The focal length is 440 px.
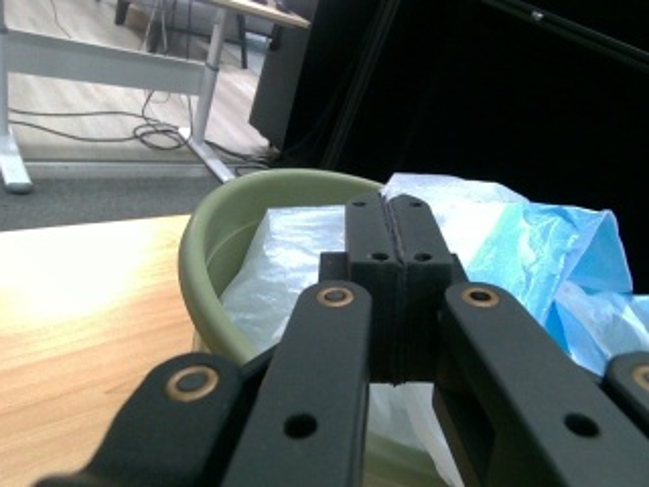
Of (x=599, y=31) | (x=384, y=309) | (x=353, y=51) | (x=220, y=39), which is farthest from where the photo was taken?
(x=220, y=39)

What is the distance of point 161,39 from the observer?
3015mm

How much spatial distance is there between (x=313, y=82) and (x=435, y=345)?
5.926ft

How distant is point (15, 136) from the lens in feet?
5.58

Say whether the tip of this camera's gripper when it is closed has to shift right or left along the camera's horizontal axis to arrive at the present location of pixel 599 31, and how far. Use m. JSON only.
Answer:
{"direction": "right", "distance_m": 0.668}

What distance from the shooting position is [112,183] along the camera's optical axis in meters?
1.67

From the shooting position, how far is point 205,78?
1957 millimetres

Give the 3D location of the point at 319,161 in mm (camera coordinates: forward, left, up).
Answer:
(1861, 18, 346)

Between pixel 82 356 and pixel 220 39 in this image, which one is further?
pixel 220 39

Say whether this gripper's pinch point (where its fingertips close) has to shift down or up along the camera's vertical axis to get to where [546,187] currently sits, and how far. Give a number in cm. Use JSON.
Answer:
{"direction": "up", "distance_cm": 15.7}

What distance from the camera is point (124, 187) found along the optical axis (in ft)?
5.52

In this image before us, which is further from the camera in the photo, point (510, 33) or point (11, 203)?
point (11, 203)

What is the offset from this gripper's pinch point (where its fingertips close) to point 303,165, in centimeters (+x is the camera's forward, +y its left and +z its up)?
(184.3, 10.3, 33.9)

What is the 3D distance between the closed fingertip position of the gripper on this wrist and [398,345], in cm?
3.2

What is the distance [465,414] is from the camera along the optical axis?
0.07 meters

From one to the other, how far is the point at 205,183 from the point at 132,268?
4.969ft

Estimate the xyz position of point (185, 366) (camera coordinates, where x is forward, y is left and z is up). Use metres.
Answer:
(0.064, 0.020, -0.017)

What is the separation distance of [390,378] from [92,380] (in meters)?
0.32

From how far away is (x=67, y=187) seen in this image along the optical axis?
157.0cm

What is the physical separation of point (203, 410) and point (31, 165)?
1.85 meters

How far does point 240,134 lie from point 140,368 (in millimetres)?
2219

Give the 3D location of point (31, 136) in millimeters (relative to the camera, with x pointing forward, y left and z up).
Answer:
(1742, 1106, 404)

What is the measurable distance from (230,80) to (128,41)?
694 millimetres

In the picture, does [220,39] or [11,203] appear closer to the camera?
[11,203]

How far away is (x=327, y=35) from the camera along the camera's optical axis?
5.416ft

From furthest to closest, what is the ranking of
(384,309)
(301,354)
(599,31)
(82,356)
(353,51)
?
(353,51) → (599,31) → (82,356) → (384,309) → (301,354)

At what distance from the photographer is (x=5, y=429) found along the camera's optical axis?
0.968ft
